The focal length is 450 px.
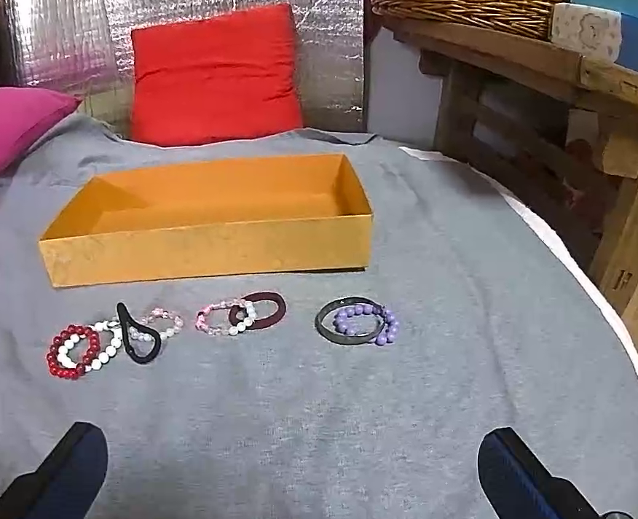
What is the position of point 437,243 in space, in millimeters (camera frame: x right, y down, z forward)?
(142, -21, 526)

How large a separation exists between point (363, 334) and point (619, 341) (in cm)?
29.1

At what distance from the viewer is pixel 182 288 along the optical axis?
449mm

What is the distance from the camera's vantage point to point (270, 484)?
10.89 inches

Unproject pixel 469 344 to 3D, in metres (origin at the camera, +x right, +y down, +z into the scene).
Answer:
(0.138, 0.075, 0.388)

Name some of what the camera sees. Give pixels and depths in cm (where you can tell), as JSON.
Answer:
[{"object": "empty orange box", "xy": [209, 249], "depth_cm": 44.6}, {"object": "wooden bench", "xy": [631, 89], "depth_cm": 40.9}, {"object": "dark red band", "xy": [239, 315]}]

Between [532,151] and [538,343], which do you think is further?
[532,151]

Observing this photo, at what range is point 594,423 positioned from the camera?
12.61 inches

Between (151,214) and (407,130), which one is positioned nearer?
(151,214)

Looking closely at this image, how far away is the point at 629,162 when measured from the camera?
509 millimetres

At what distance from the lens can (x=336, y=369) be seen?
14.22 inches

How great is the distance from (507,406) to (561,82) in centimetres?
38.5

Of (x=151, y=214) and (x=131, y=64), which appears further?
(x=131, y=64)

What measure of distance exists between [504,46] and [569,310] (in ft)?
1.211

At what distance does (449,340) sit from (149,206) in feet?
1.494

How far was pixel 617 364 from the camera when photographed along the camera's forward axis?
0.377 meters

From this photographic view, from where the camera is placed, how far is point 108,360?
0.362 meters

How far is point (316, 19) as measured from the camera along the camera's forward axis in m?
1.058
